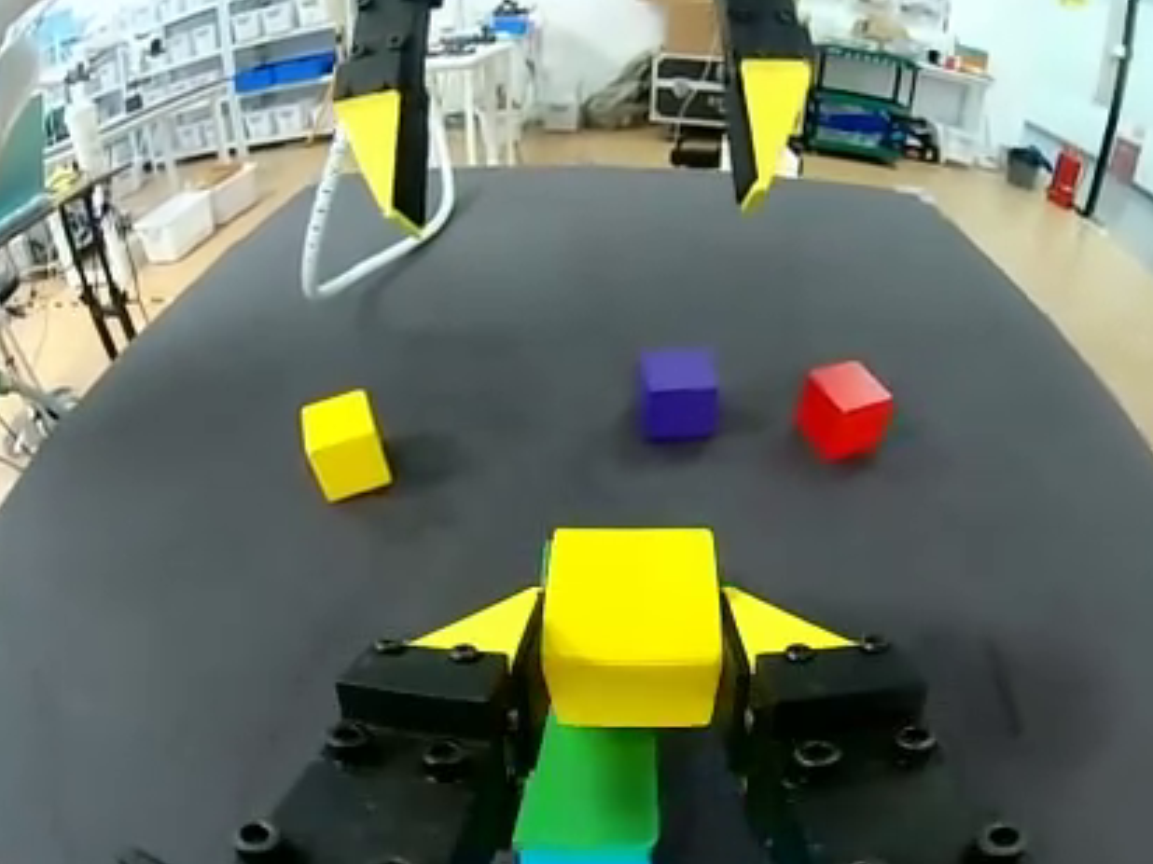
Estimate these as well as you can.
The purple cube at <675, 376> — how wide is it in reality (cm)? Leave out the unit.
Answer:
3.2
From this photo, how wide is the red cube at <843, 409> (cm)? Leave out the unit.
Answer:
4.3
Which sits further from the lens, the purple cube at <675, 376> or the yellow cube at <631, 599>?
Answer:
purple cube
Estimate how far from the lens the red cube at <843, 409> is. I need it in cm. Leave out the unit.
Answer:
24.1
